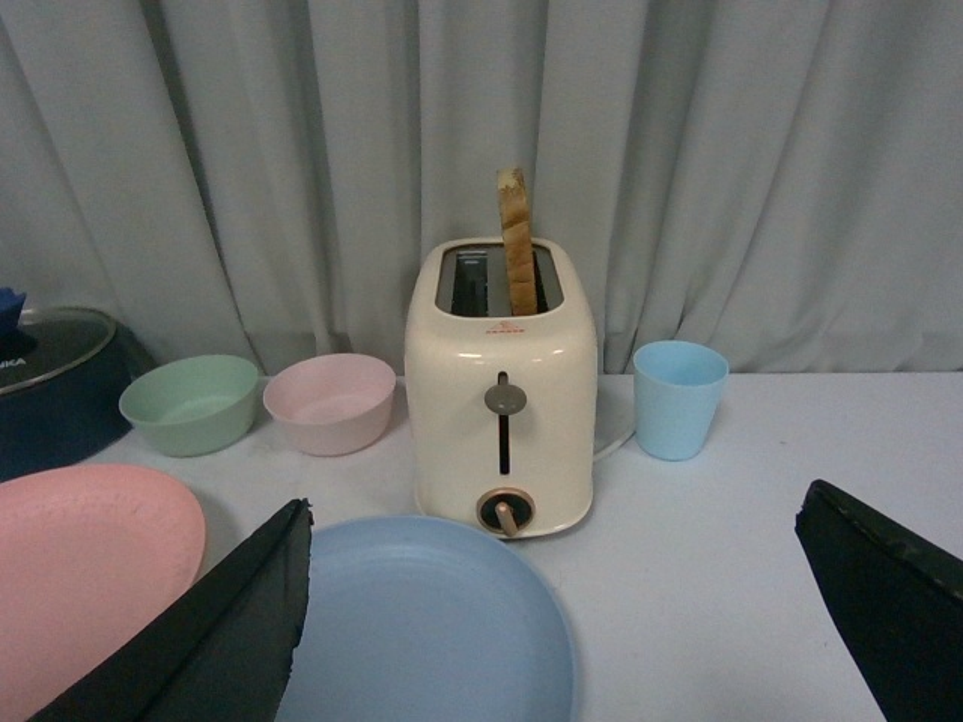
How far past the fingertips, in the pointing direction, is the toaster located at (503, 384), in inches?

9.0in.

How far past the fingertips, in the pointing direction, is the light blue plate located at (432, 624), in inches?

6.6in.

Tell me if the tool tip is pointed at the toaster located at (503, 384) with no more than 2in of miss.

Nope.

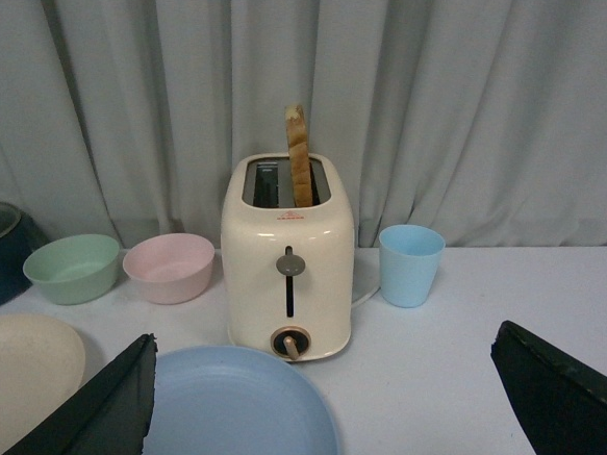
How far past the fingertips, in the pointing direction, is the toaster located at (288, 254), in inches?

9.0in.

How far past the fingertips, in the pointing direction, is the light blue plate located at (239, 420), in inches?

6.7in.

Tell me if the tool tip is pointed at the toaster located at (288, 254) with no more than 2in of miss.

Nope.

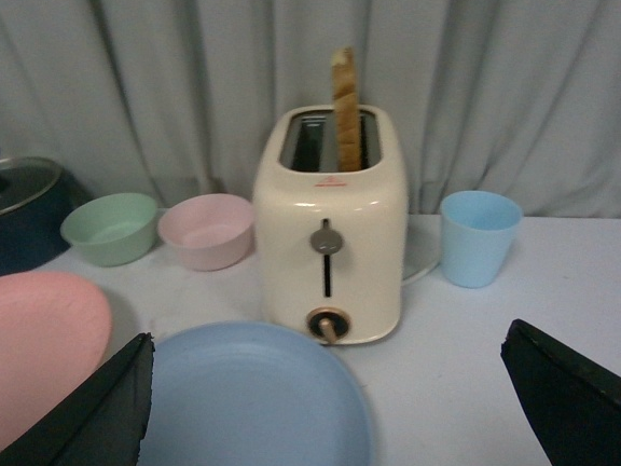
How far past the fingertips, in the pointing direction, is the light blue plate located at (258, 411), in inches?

6.3in.

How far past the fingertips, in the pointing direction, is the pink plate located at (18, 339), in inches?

10.0in.

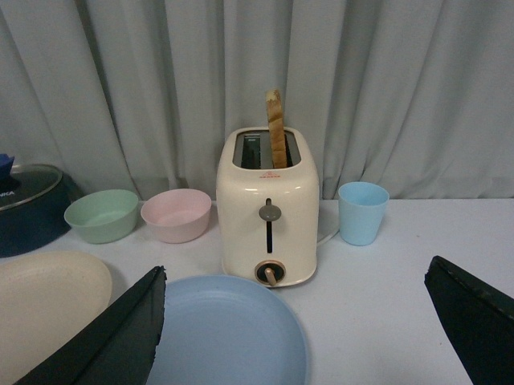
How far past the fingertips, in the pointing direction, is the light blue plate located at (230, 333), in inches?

6.6in.

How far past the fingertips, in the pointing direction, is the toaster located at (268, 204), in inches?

9.1in.

